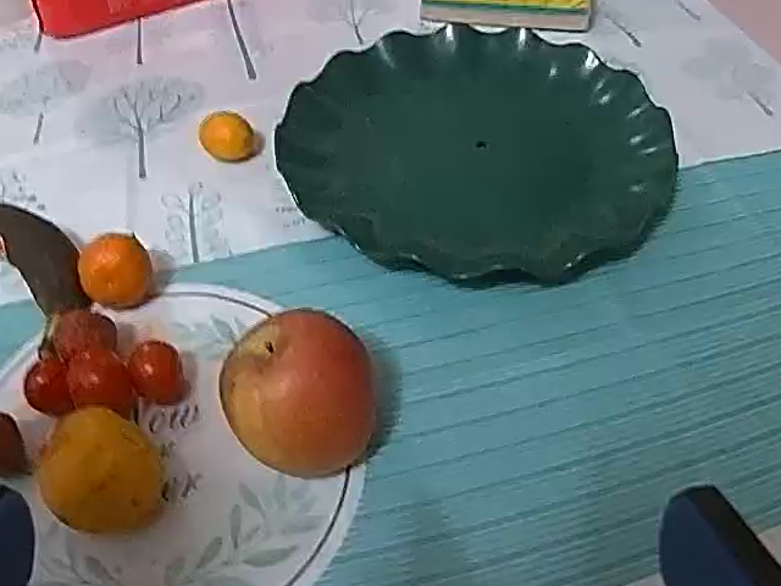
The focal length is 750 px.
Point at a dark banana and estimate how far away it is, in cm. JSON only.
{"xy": [22, 248], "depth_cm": 39.6}
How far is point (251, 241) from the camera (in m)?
0.42
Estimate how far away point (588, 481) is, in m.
0.30
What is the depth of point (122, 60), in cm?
58.5
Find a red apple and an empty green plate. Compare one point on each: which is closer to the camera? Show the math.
Red apple: pixel (299, 392), depth ≈ 28.8 cm
Empty green plate: pixel (480, 162), depth ≈ 44.2 cm
Compare the depths: 28.8 < 44.2
Closer: red apple
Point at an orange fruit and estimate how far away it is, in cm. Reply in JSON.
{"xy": [104, 471], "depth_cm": 27.5}
